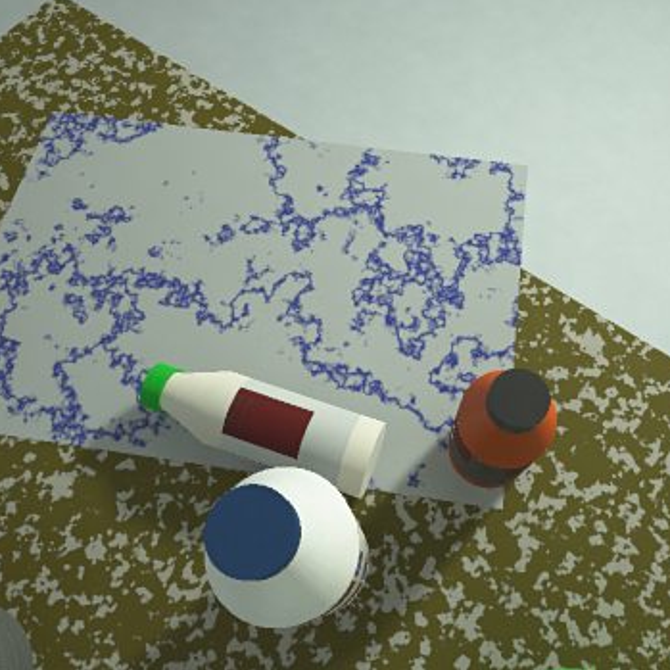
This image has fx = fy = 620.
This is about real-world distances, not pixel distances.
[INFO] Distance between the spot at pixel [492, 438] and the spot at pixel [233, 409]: 0.155 metres
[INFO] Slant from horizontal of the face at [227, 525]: 0 deg
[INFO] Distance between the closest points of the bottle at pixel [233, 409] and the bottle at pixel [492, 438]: 0.041 metres
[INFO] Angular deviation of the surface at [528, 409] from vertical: 90 deg
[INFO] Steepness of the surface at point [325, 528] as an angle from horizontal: 64 deg
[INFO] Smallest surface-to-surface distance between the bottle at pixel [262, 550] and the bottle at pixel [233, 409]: 0.008 metres
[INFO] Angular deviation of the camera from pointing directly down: 23 deg
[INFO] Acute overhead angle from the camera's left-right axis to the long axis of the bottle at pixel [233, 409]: 21 deg
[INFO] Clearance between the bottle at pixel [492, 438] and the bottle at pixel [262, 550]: 0.070 metres
